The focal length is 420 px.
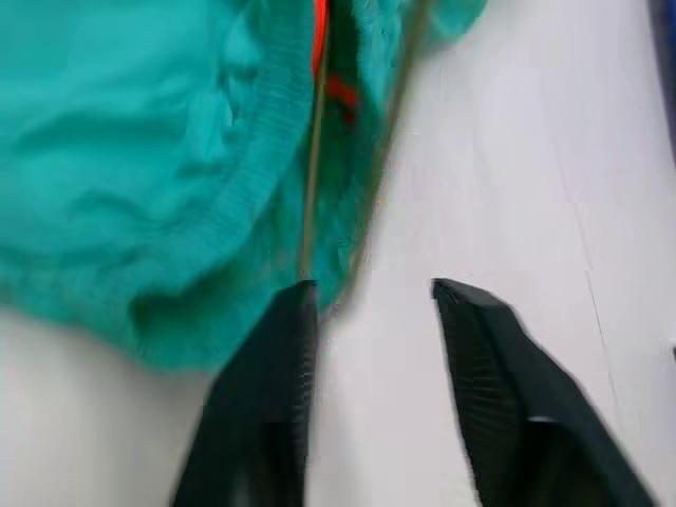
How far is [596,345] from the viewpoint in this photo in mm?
335

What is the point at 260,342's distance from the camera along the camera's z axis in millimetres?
72

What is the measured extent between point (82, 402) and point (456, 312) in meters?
0.109

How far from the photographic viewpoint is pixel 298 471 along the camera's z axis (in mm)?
65

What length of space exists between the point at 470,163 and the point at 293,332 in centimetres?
21.2

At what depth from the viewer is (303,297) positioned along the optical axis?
3.25 inches

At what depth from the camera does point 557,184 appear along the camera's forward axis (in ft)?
1.042

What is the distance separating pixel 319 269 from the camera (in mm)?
159

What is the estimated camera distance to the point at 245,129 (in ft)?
0.443

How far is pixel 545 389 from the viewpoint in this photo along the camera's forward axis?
6.2cm

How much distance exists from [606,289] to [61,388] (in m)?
0.390

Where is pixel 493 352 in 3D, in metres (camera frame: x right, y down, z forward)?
(0.026, 0.016, 0.068)

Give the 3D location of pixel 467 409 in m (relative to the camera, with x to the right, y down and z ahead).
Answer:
(0.025, 0.029, 0.078)

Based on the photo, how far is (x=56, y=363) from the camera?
11.6 cm

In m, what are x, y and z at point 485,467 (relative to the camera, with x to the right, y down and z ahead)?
(0.026, 0.037, 0.070)
